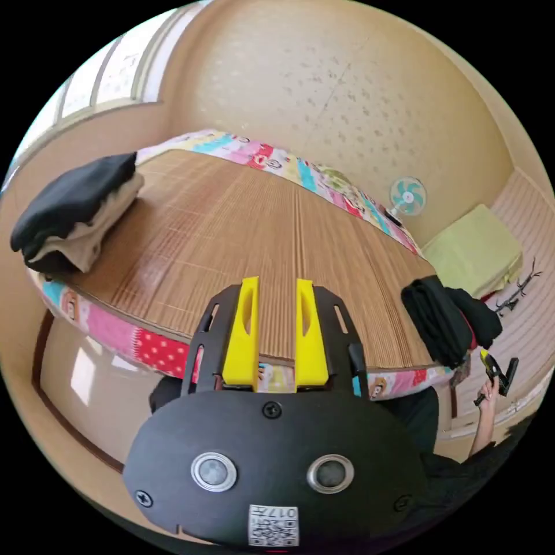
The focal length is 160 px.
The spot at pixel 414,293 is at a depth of 51.7 cm.
